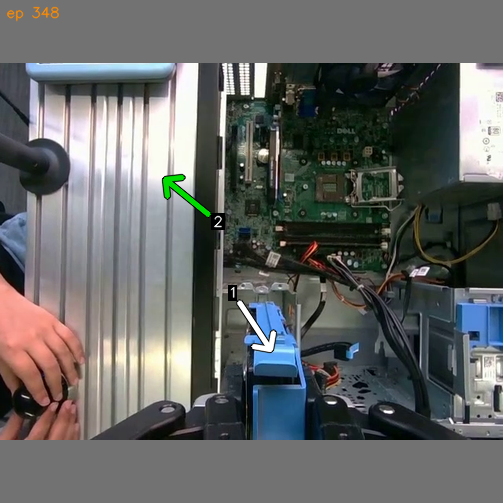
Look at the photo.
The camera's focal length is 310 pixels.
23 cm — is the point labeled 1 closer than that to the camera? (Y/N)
Y
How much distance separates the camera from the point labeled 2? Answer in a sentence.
It's about 46.3 cm away.
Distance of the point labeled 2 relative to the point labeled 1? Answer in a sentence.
That's roughly 39.3 cm.
